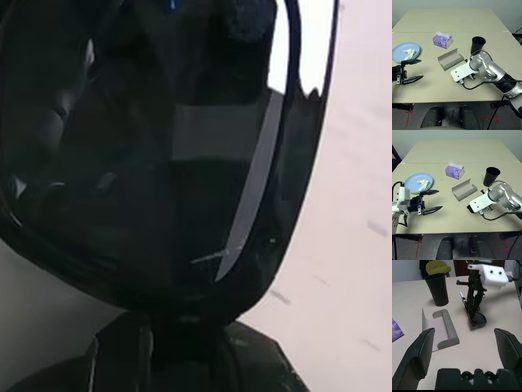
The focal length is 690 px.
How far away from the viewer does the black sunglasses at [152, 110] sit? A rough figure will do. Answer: 11 cm
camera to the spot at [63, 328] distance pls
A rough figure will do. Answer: 13 cm
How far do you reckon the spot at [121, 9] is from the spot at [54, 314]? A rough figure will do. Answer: 6 cm
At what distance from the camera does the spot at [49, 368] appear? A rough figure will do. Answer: 13 cm
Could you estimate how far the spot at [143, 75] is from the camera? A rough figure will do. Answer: 11 cm
